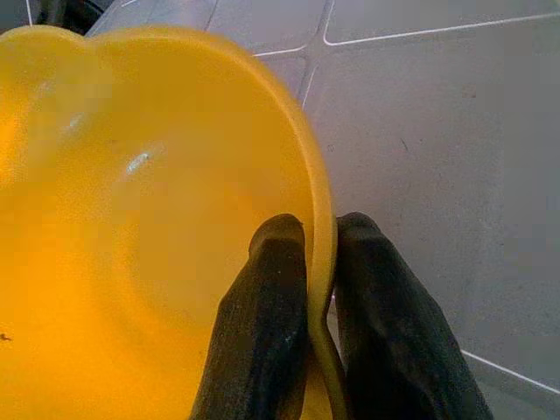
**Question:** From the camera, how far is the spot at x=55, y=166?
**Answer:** I'd say 14.7 cm.

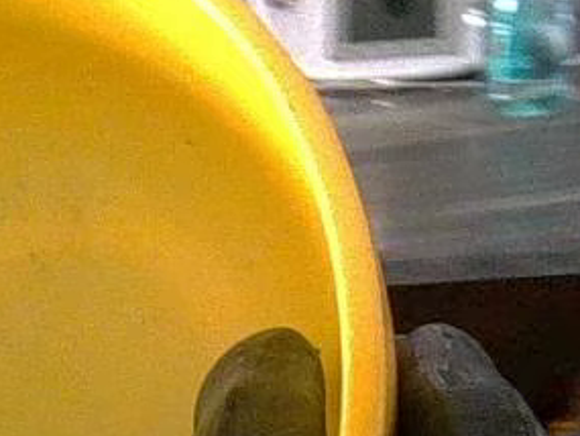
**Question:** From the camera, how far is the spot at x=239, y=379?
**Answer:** I'd say 7.8 cm.

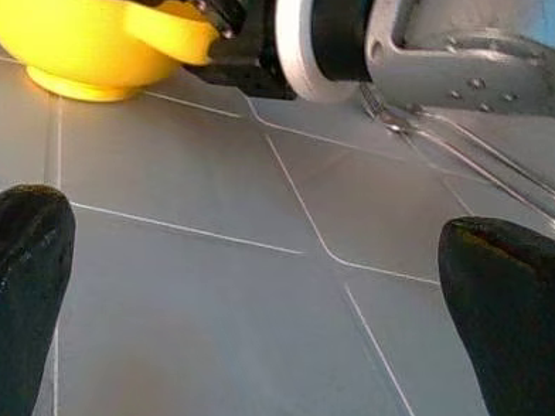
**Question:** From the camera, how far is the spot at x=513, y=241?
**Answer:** I'd say 8.8 cm.

